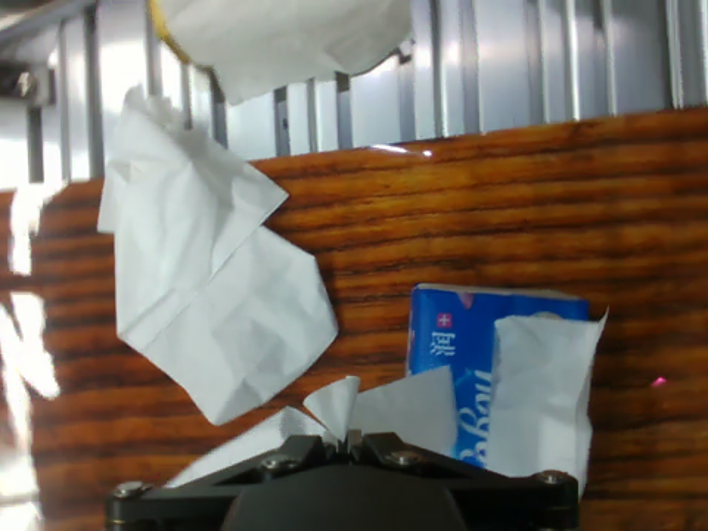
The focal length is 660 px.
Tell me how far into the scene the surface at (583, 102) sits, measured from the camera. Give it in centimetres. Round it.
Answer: 41
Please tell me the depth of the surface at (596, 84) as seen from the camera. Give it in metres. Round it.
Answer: 0.41
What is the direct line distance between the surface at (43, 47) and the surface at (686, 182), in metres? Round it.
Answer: 0.41
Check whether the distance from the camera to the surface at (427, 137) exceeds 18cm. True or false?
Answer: true
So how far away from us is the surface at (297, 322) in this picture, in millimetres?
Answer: 402
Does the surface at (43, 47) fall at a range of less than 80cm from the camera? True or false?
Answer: true
